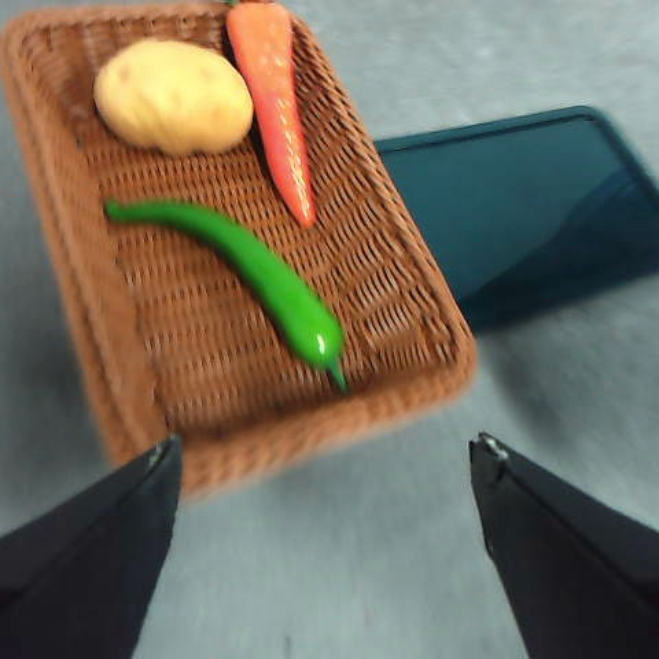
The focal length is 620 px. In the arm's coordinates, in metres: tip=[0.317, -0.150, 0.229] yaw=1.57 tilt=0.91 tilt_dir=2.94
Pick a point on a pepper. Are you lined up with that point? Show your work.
Pepper: at (268, 279)
Spot straight below the gripper: (227, 597)
Gap right in the picture ≈ 0.006 m
Gap up in the picture ≈ 0.158 m
Picture right, in the arm's axes = (cos(yaw), sin(yaw)) = (cos(1.57), sin(1.57)) = (0.001, 1.000)
Picture up, in the arm's axes = (-sin(yaw), cos(yaw)) = (-1.000, 0.001)
Move = gap right · picture right + gap up · picture up = 0.006 · (0.001, 1.000) + 0.158 · (-1.000, 0.001) = (-0.158, 0.006) m
Goal = tip + move = (0.317, -0.150) + (-0.158, 0.006) = (0.159, -0.144) m
Distance to move = √((-0.158)² + 0.006²) = 0.158 m
Lined up (within 0.02 m)? 0.158 ≥ 0.02, so no
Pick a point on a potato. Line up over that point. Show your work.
Potato: at (175, 94)
Spot straight below the gripper: (227, 597)
Gap right in the picture ≈ -0.057 m
Gap up in the picture ≈ 0.257 m
Picture right, in the arm's axes = (cos(yaw), sin(yaw)) = (cos(1.57), sin(1.57)) = (0.001, 1.000)
Picture up, in the arm's axes = (-sin(yaw), cos(yaw)) = (-1.000, 0.001)
Move = gap right · picture right + gap up · picture up = -0.057 · (0.001, 1.000) + 0.257 · (-1.000, 0.001) = (-0.257, -0.057) m
Goal = tip + move = (0.317, -0.150) + (-0.257, -0.057) = (0.060, -0.207) m
Distance to move = √((-0.257)² + (-0.057)²) = 0.263 m
Lined up to begin with (within 0.02 m)? 0.263 ≥ 0.02, so no
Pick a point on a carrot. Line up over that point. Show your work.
Carrot: at (279, 96)
Spot straight below the gripper: (227, 597)
Gap right in the picture ≈ 0.004 m
Gap up in the picture ≈ 0.279 m
Picture right, in the arm's axes = (cos(yaw), sin(yaw)) = (cos(1.57), sin(1.57)) = (0.001, 1.000)
Picture up, in the arm's axes = (-sin(yaw), cos(yaw)) = (-1.000, 0.001)
Move = gap right · picture right + gap up · picture up = 0.004 · (0.001, 1.000) + 0.279 · (-1.000, 0.001) = (-0.279, 0.004) m
Goal = tip + move = (0.317, -0.150) + (-0.279, 0.004) = (0.038, -0.146) m
Distance to move = √((-0.279)² + 0.004²) = 0.279 m
Lined up to begin with (within 0.02 m)? 0.279 ≥ 0.02, so no
